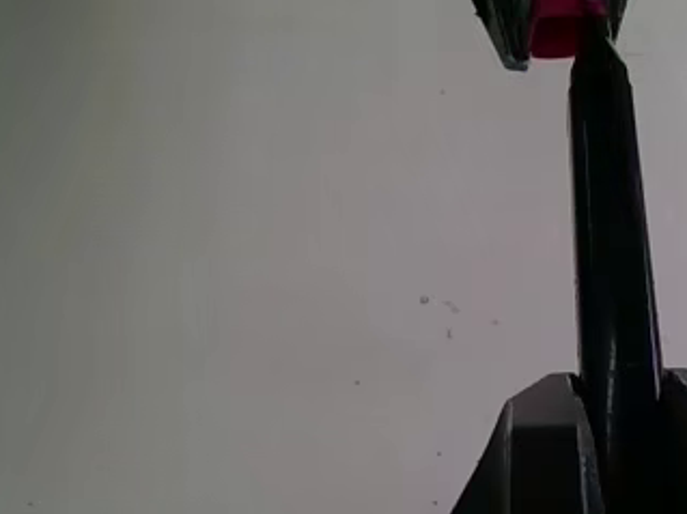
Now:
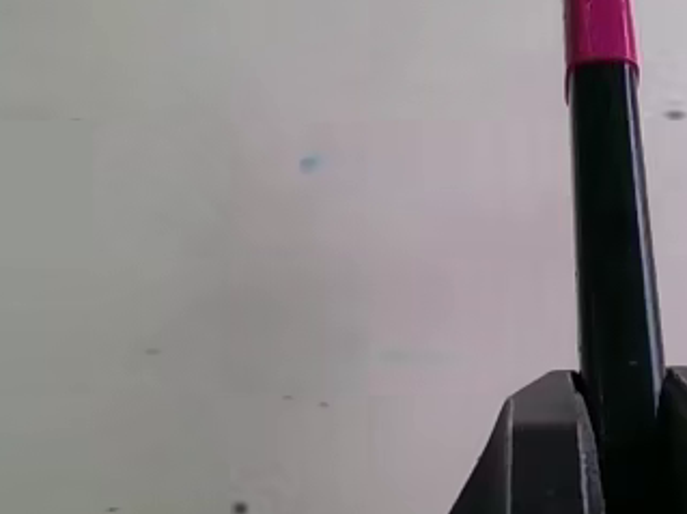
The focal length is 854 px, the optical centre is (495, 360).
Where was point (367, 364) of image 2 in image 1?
out of view
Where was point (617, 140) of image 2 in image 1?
on the gripper
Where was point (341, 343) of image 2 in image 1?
out of view
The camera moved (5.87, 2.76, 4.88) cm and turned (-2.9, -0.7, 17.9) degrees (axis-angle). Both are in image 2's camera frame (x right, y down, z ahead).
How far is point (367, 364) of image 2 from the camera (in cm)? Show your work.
Same point in image 1: out of view, so can't triangulate
Estimated depth ≈ 15.4 cm
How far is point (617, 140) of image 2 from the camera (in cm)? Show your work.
Same point in image 1: it moves with the camera, so can't triangulate
Estimated depth ≈ 9.8 cm
